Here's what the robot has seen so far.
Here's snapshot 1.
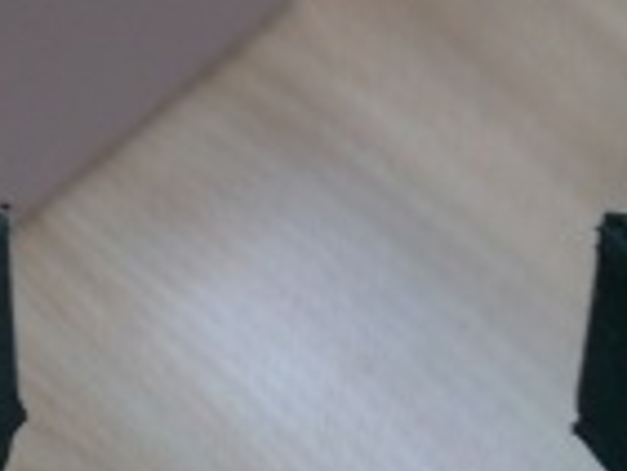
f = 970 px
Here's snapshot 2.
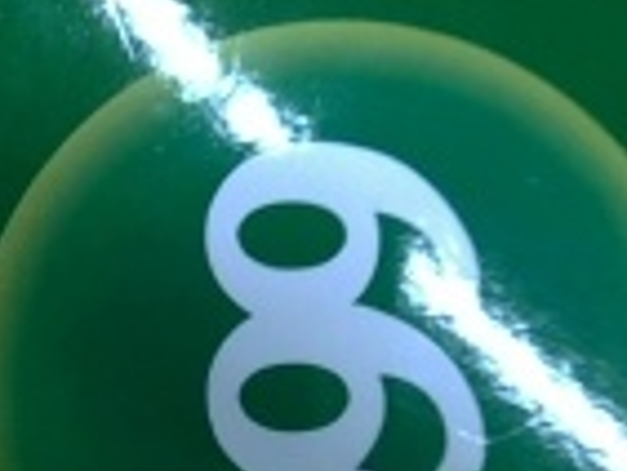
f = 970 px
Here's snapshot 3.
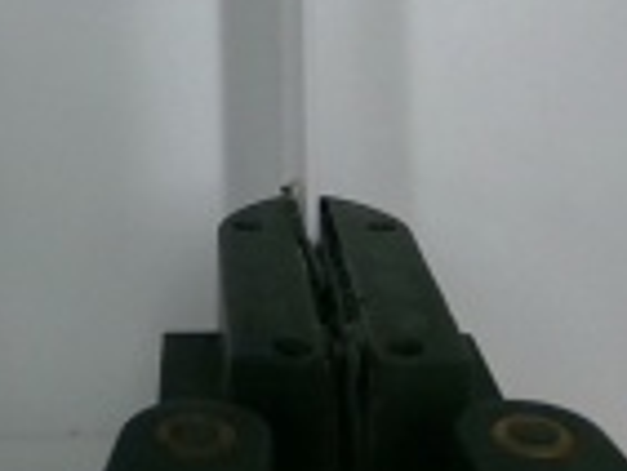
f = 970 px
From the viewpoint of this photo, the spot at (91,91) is 19.7 centimetres away.
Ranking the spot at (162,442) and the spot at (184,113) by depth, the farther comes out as the spot at (184,113).
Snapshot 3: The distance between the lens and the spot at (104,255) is 19.7 centimetres.
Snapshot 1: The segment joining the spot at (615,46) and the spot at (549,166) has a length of 4.4 centimetres.
